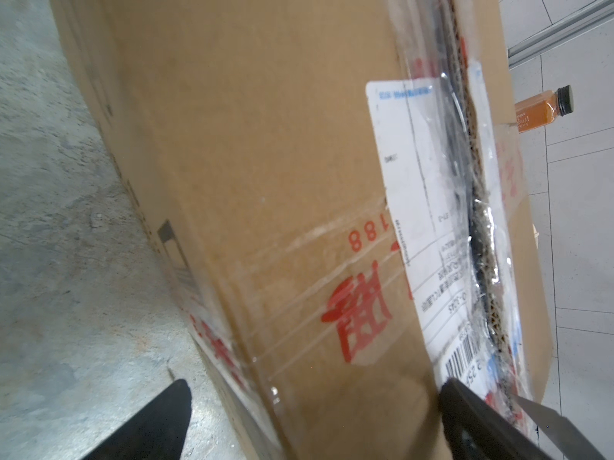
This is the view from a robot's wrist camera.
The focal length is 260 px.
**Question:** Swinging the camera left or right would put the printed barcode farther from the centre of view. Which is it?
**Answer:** Left

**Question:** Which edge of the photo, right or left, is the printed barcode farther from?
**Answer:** Left

